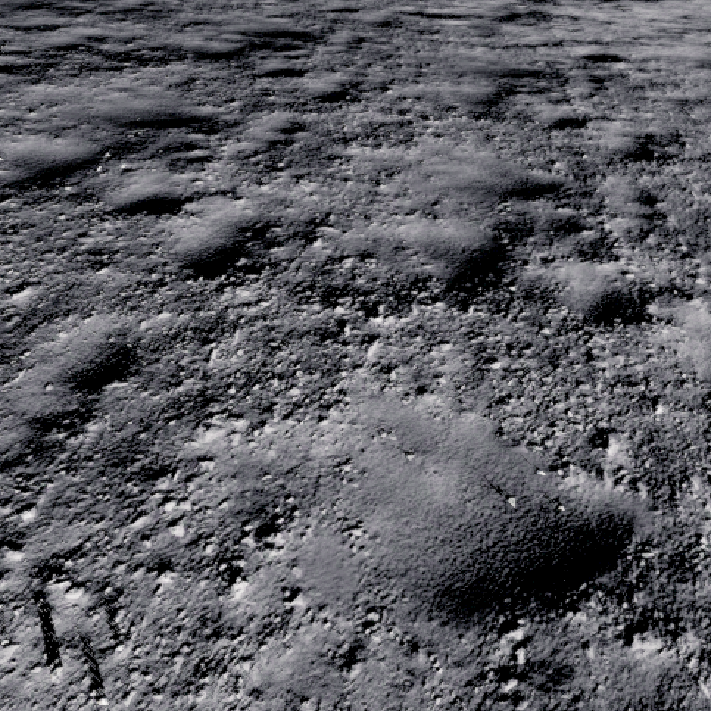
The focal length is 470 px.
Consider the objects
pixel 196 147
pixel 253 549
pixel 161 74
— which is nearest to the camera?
pixel 253 549

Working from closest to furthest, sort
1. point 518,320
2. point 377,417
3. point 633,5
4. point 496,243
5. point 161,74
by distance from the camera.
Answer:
point 377,417
point 518,320
point 496,243
point 161,74
point 633,5

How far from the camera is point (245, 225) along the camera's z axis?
418cm

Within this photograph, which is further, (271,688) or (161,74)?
(161,74)

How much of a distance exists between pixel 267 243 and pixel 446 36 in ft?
25.8

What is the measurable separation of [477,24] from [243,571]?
11647mm

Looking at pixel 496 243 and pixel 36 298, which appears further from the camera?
pixel 496 243

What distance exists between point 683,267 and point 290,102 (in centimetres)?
496

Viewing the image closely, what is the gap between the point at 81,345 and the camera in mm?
2957

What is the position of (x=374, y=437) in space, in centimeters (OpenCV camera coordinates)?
(10, 50, 284)

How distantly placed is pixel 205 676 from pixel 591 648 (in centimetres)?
174

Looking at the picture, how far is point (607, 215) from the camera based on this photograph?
5.22m

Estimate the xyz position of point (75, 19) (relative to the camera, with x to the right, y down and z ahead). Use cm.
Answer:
(-476, -568, 764)

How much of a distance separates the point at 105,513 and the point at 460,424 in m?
2.09

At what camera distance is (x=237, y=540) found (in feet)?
7.51

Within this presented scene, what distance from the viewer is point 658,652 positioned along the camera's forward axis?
2.30m

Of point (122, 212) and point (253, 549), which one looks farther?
point (122, 212)

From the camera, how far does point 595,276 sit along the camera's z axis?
4.40 m

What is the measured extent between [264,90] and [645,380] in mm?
5885

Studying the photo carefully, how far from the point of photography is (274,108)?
6124mm

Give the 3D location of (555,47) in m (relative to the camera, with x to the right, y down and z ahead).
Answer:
(3.78, -5.91, 9.60)

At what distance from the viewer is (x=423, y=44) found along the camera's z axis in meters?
8.84

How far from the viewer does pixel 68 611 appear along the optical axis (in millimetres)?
1954
